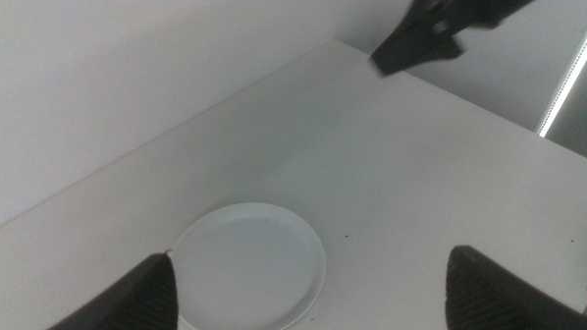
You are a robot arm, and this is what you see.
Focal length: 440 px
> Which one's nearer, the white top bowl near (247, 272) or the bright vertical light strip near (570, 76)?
The white top bowl
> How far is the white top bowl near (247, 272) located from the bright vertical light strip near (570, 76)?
664 millimeters
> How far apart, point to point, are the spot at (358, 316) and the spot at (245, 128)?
378 millimeters
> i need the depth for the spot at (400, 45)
329 millimeters
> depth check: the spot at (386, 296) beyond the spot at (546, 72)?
Nope
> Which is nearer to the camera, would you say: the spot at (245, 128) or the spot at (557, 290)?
The spot at (557, 290)
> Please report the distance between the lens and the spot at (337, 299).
530 millimeters
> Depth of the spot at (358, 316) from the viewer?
514 millimeters
